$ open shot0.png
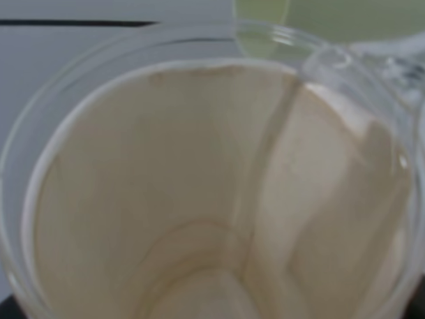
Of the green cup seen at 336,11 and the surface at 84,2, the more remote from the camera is the surface at 84,2.
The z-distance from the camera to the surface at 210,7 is 349 mm.
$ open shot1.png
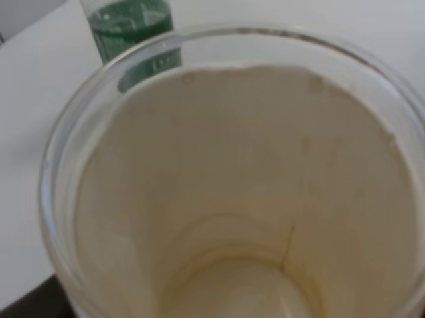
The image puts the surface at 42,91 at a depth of 412 mm.
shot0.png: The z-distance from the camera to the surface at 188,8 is 345 mm.
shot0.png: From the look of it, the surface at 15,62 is 320 mm from the camera.
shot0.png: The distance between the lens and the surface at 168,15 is 341 mm.
